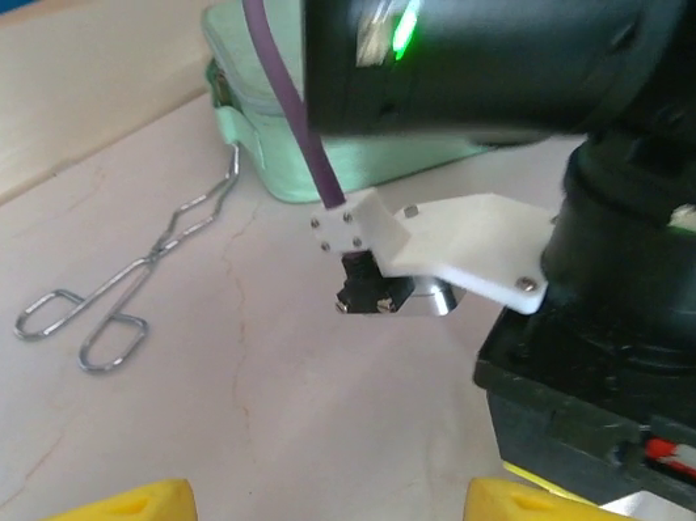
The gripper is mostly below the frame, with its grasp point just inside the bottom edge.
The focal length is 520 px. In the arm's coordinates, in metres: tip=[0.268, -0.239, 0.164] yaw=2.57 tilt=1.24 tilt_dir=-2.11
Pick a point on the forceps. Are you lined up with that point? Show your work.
Forceps: at (125, 301)
Going straight down, the gripper lands: below the image
Error right in the image ≈ -0.158 m
Error up in the image ≈ 0.220 m
Image right, in the arm's axes = (cos(yaw), sin(yaw)) = (cos(2.57), sin(2.57)) = (-0.841, 0.541)
Image up, in the arm's axes = (-sin(yaw), cos(yaw)) = (-0.541, -0.841)
Move = error right * image right + error up * image up = -0.158 * (-0.841, 0.541) + 0.220 * (-0.541, -0.841) = (0.014, -0.270) m
Target = tip + move = (0.268, -0.239) + (0.014, -0.270) = (0.282, -0.509) m
Length of the move = sqrt(0.014^2 + (-0.270)^2) = 0.270 m
Lined up (within 0.02 m)? 0.270 >= 0.02, so no
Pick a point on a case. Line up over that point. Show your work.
Case: at (282, 157)
Going straight down, the gripper lands: below the image
Error right in the image ≈ -0.042 m
Error up in the image ≈ 0.315 m
Image right, in the arm's axes = (cos(yaw), sin(yaw)) = (cos(2.57), sin(2.57)) = (-0.841, 0.541)
Image up, in the arm's axes = (-sin(yaw), cos(yaw)) = (-0.541, -0.841)
Move = error right * image right + error up * image up = -0.042 * (-0.841, 0.541) + 0.315 * (-0.541, -0.841) = (-0.135, -0.288) m
Target = tip + move = (0.268, -0.239) + (-0.135, -0.288) = (0.133, -0.527) m
Length of the move = sqrt((-0.135)^2 + (-0.288)^2) = 0.318 m
Lined up already (within 0.02 m)? 0.318 >= 0.02, so no
